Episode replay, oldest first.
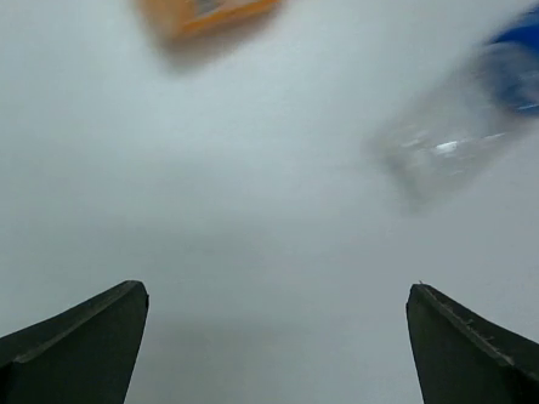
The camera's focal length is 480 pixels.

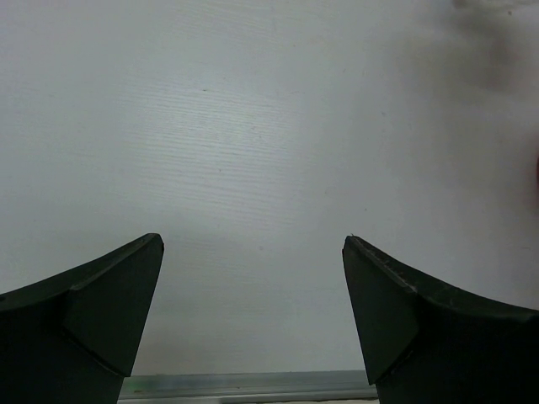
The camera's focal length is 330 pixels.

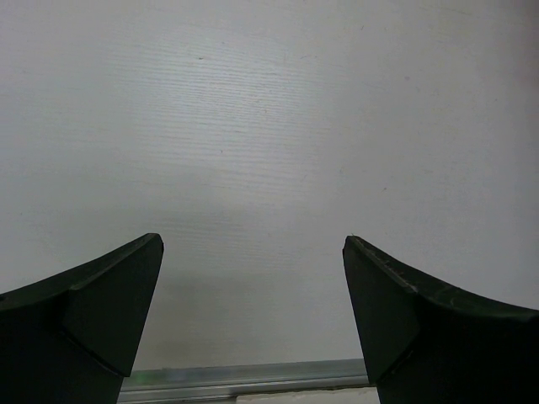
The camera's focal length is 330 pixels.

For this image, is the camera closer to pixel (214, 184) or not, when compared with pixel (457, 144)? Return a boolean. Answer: True
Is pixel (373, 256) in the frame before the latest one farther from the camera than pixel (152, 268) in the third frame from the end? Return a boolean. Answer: False
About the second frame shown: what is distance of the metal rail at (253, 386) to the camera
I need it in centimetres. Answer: 35.3 centimeters
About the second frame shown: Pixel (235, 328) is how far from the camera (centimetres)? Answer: 34.5 centimeters
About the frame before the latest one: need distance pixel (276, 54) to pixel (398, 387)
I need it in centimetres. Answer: 35.0 centimeters
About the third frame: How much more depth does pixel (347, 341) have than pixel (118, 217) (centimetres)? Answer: 5.7 centimeters
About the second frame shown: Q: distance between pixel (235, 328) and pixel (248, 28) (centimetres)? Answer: 32.1 centimeters
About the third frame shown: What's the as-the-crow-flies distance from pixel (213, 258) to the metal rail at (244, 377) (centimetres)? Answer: 13.0 centimeters
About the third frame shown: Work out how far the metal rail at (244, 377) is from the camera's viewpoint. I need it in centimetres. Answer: 33.6 centimeters
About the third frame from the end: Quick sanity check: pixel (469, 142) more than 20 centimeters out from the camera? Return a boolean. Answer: True
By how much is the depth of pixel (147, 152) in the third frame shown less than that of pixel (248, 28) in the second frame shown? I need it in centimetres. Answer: 6.2 centimeters
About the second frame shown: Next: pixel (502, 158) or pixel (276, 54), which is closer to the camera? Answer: Pixel (276, 54)
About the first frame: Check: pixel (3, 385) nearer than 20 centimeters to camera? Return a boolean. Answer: True
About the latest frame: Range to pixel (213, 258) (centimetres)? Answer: 31.4 centimeters
